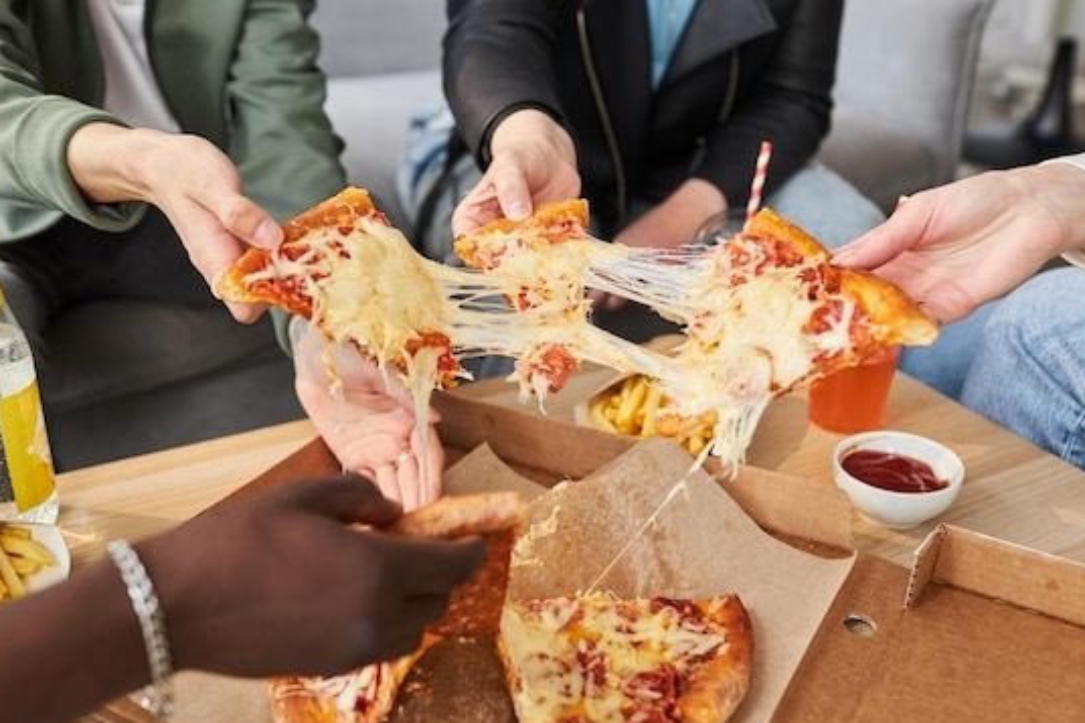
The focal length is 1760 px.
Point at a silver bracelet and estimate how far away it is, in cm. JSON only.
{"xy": [148, 626], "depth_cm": 76.6}
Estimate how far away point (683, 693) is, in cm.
99.9
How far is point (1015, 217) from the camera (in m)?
1.125
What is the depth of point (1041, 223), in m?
1.115
